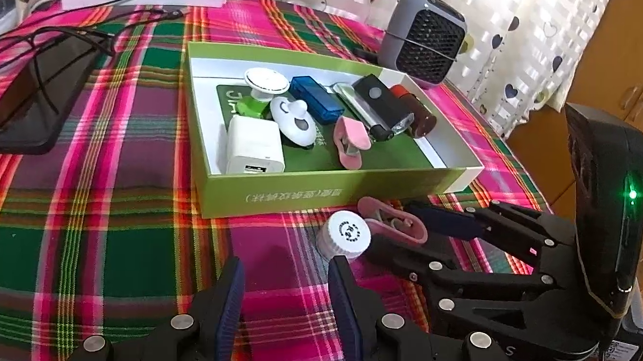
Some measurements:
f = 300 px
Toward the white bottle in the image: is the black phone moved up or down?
down
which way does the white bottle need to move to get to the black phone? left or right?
left
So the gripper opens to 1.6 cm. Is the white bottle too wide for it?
yes
